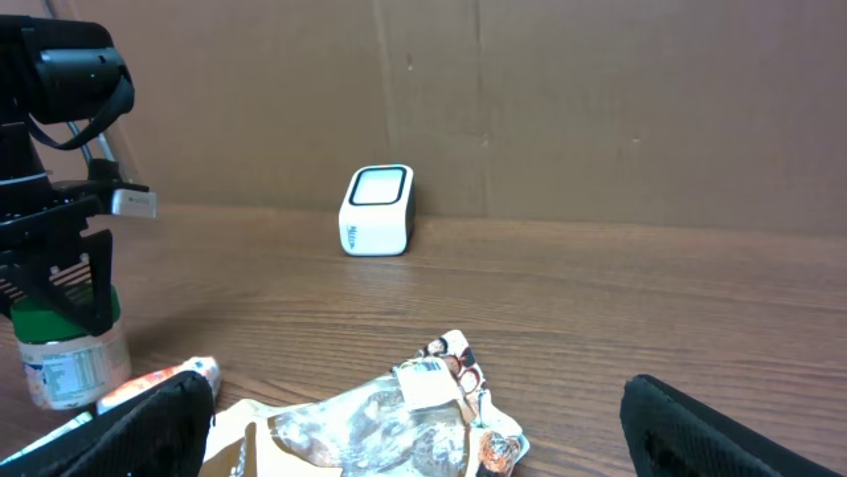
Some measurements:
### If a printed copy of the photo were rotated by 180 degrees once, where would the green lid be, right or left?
Right.

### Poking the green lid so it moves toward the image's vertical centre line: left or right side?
Left.

